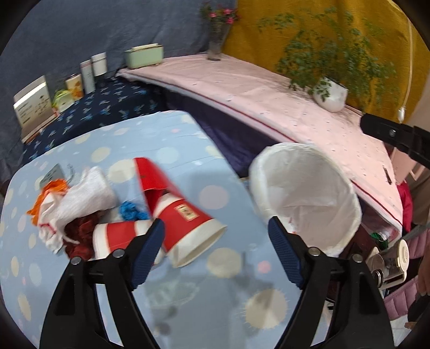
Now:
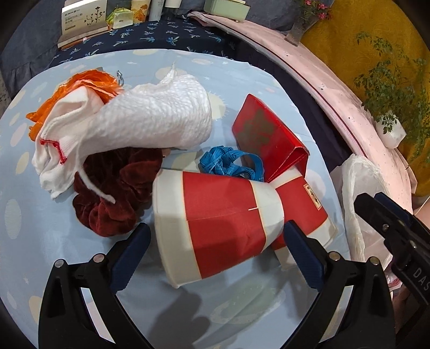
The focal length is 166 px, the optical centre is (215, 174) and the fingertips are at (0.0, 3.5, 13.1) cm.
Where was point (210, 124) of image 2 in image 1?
[112, 192]
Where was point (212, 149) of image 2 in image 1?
[122, 204]
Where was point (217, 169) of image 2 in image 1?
[125, 215]
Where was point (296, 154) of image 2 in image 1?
[154, 193]
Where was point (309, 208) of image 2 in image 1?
[181, 222]
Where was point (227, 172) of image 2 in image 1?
[129, 215]
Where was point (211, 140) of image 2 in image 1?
[126, 196]
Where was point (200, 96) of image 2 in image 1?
[99, 180]
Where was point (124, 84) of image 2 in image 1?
[74, 174]
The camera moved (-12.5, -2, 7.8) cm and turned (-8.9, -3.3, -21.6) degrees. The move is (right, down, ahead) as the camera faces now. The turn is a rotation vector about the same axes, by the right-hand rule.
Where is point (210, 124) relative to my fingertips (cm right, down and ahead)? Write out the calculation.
Same point in image 1: (112, 192)
Lens distortion: too large to triangulate
Estimated depth ≈ 12.9 cm
Right of the camera = (x - centre x) × depth / focal length = (210 - 215) × 12.9 / 166 = -0.4 cm
Down from the camera = (y - centre y) × depth / focal length = (124 - 174) × 12.9 / 166 = -3.9 cm
From the fingertips = (right, down, depth) - fingertips = (-0.4, -3.9, 12.9) - (0.0, 3.5, 13.1) = (-0.4, -7.4, -0.2) cm
Between the fingers? no
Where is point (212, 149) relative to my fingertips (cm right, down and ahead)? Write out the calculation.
Same point in image 1: (122, 204)
Lens distortion: too large to triangulate
Estimated depth ≈ 15.1 cm
Right of the camera = (x - centre x) × depth / focal length = (212 - 215) × 15.1 / 166 = -0.3 cm
Down from the camera = (y - centre y) × depth / focal length = (149 - 174) × 15.1 / 166 = -2.3 cm
From the fingertips = (right, down, depth) - fingertips = (-0.3, -2.3, 15.1) - (0.0, 3.5, 13.1) = (-0.3, -5.8, 2.0) cm
Between the fingers? no
